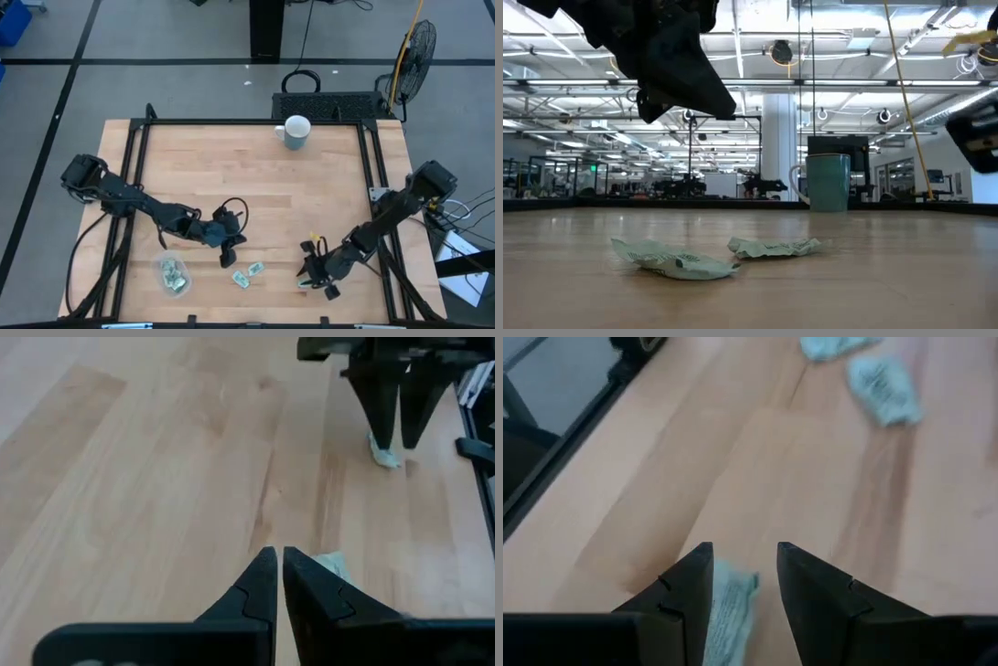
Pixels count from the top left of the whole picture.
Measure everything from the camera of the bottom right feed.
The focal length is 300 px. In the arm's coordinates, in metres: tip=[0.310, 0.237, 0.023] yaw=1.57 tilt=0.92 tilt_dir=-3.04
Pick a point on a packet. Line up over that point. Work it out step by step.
Packet: pixel (730, 604)
Spot straight below the gripper: (746, 576)
Gap right in the picture ≈ -0.007 m
Gap up in the picture ≈ -0.012 m
Picture right, in the arm's axes = (cos(yaw), sin(yaw)) = (cos(1.57), sin(1.57)) = (0.001, 1.000)
Picture up, in the arm's axes = (-sin(yaw), cos(yaw)) = (-1.000, 0.001)
Move = gap right · picture right + gap up · picture up = -0.007 · (0.001, 1.000) + (-0.012) · (-1.000, 0.001) = (0.012, -0.007) m
Goal = tip + move = (0.310, 0.237) + (0.012, -0.007) = (0.322, 0.230) m
Length of the move = √(0.012² + (-0.007)²) = 0.014 m
Lined up already (within 0.02 m)? 0.014 < 0.02, so yes
